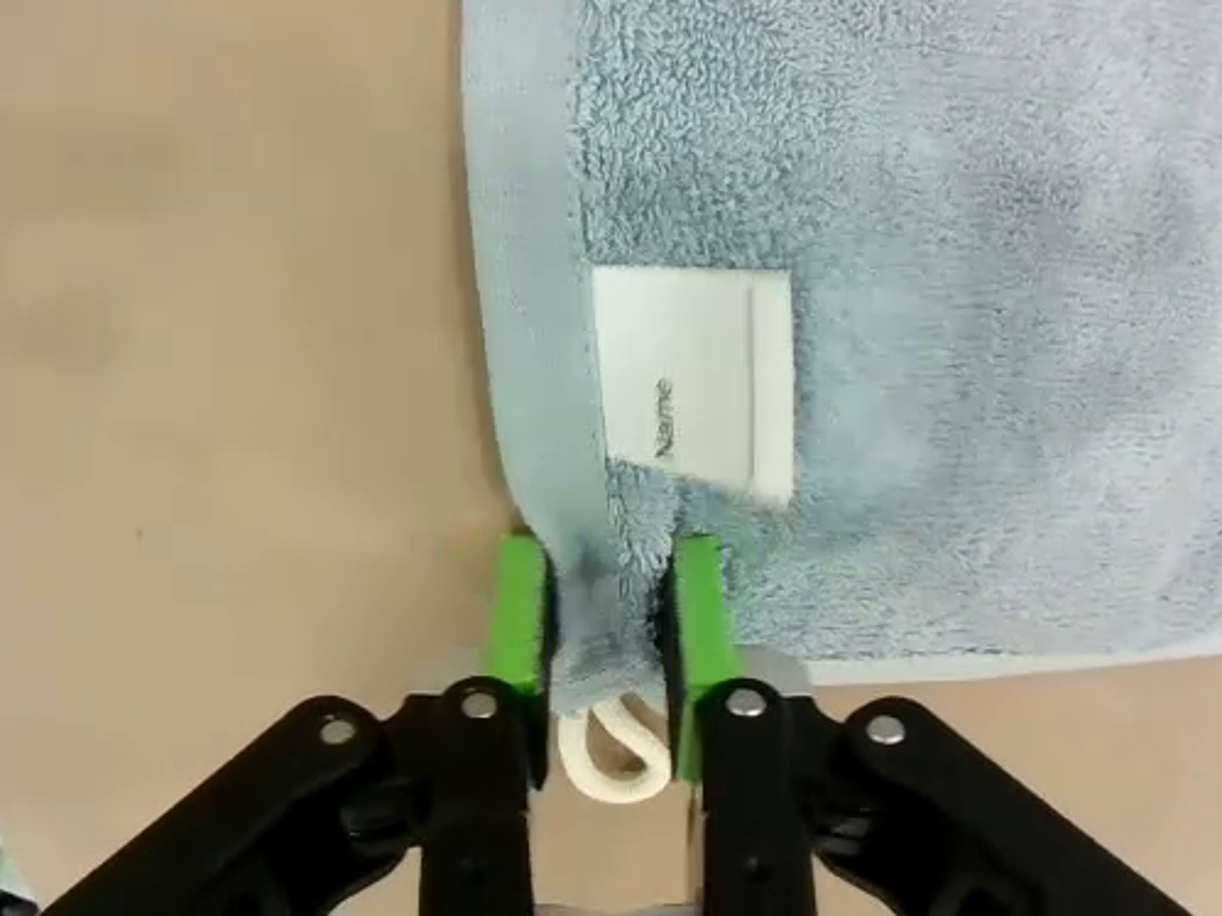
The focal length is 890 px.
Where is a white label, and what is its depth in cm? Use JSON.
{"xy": [694, 341], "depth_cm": 13.8}
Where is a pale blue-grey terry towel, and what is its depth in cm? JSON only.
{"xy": [983, 35], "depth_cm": 12.4}
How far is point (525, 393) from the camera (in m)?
0.14
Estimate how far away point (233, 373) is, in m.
0.14
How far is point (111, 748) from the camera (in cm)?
17.6
